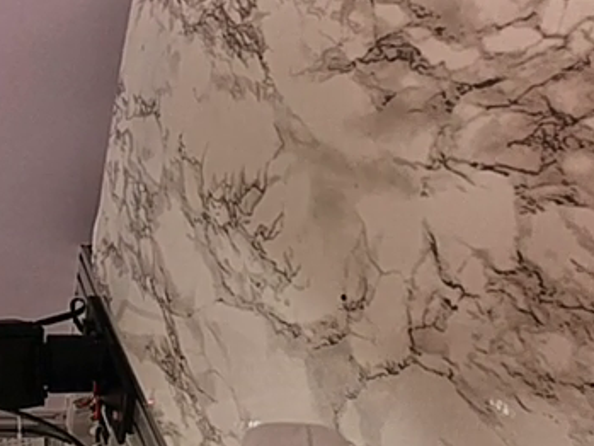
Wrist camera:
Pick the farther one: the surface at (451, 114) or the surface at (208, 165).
the surface at (208, 165)

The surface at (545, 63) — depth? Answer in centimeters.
16.4 cm

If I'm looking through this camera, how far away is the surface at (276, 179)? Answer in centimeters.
30.2 cm

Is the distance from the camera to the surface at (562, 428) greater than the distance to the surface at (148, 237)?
no

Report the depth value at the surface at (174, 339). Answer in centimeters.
42.3 cm

